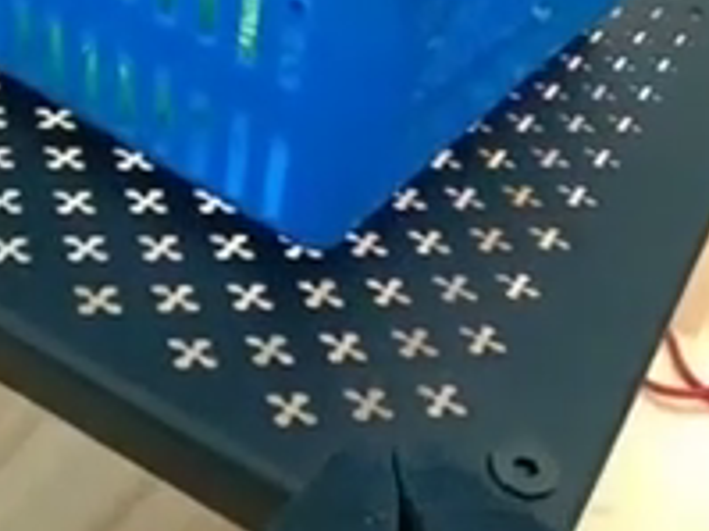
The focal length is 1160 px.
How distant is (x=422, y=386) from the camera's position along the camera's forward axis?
16.6 centimetres

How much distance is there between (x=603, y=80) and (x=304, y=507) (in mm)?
180

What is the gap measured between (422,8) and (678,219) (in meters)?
0.097

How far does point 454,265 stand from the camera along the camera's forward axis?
0.618 feet

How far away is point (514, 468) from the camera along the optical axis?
0.517ft

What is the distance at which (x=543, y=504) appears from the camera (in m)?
0.155

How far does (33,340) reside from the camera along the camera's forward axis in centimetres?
15.5

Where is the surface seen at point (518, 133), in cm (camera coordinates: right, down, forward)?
(3.1, -2.5, 22.4)

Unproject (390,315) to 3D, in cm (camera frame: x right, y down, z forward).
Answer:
(0.5, 0.8, 17.5)

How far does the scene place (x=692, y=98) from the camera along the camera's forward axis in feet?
0.828

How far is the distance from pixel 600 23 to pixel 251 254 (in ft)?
0.418

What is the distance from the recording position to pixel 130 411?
15.2 cm

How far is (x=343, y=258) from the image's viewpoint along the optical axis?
18.3 centimetres

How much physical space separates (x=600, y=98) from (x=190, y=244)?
0.349ft

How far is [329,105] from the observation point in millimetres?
154

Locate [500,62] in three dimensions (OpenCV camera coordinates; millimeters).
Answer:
(24, -33, 191)

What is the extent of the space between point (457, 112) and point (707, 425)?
227 millimetres
